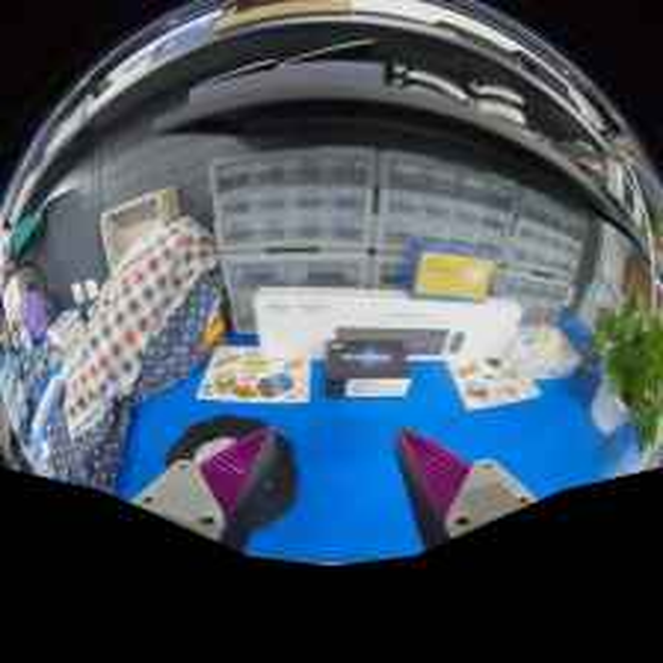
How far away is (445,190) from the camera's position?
37.2 centimetres

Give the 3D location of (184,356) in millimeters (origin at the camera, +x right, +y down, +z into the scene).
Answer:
(-279, 49, 434)

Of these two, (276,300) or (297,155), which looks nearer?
(297,155)

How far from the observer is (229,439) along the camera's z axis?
13.77 inches

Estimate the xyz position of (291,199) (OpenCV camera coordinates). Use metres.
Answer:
(-0.069, -0.224, 0.401)

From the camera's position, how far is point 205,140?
435mm

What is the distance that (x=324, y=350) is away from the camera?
1.644ft

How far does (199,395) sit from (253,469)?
1.279ft

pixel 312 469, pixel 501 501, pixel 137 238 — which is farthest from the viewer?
pixel 137 238

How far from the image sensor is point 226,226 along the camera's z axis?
424mm

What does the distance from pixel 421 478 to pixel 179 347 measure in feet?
1.530

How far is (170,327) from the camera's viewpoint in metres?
0.416

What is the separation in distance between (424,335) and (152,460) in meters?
0.545

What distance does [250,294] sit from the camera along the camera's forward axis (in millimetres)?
506

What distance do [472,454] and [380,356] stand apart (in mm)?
236

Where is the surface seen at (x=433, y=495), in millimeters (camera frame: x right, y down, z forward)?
(41, 66, 82)

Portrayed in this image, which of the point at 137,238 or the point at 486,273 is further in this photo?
the point at 137,238

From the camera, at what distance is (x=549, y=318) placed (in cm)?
52.6

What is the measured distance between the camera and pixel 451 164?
1.108ft

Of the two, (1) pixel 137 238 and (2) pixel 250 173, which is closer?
(2) pixel 250 173

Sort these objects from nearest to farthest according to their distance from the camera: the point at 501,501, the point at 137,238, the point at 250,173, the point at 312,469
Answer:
the point at 501,501, the point at 312,469, the point at 250,173, the point at 137,238

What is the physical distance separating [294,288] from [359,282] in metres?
0.123

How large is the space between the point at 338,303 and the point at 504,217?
37.5 cm
